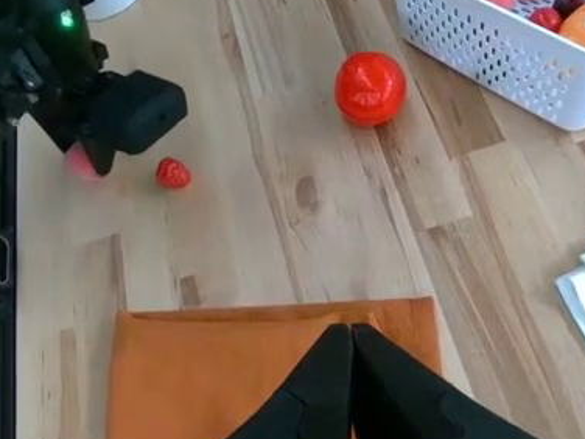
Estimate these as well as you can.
The orange cloth appears at a camera distance of 13.5 inches.
A grasp on the red tomato-like ball @ [371, 83] requires a jaw opening of about 2.1 inches.
The depth at the red tomato-like ball @ [371, 83] is 14.6 inches.
